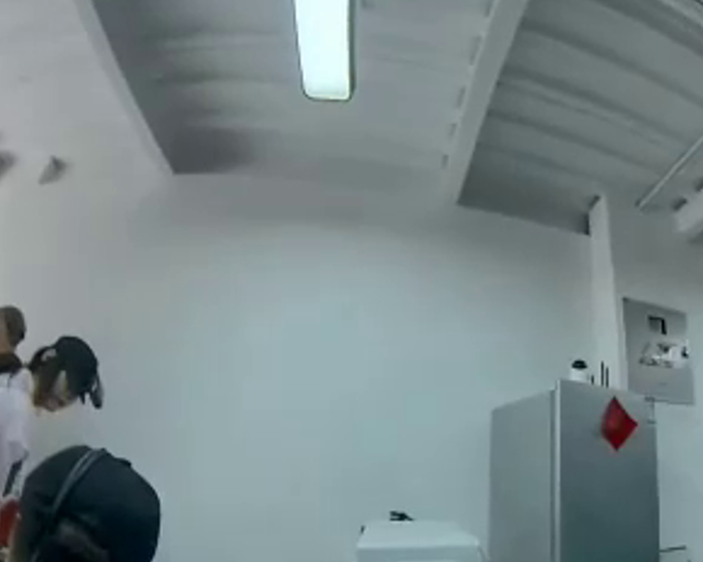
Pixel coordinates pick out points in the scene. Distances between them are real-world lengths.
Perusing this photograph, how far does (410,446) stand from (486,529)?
49.9 cm

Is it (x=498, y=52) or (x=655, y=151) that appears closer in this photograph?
(x=498, y=52)

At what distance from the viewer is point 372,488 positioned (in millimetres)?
1421

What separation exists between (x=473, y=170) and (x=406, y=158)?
0.387 metres

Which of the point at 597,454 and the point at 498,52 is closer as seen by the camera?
the point at 597,454

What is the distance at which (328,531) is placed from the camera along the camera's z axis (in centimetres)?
136.0

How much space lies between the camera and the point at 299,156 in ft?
7.564

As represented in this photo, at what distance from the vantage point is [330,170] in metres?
2.237

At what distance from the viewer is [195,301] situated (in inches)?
75.57

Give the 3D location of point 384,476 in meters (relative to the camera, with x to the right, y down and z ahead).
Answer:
(0.089, 0.809, 1.437)

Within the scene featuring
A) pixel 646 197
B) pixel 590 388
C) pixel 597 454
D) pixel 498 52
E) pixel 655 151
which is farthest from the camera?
pixel 646 197

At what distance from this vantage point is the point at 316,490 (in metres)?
1.446

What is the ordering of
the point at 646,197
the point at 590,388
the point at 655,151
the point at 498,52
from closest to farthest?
the point at 590,388 → the point at 498,52 → the point at 655,151 → the point at 646,197

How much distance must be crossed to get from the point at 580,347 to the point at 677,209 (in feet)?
3.886

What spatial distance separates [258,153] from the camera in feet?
7.691

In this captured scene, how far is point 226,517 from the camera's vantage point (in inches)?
56.76

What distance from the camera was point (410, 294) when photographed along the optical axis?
1823mm

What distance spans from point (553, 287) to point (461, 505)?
124.5 centimetres

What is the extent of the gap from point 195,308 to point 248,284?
279 mm

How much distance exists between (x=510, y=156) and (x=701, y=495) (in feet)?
6.926

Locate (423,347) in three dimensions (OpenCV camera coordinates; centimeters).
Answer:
(31.7, 30.2, 168.8)

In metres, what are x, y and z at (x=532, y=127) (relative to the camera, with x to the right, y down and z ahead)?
(0.826, -0.829, 1.724)
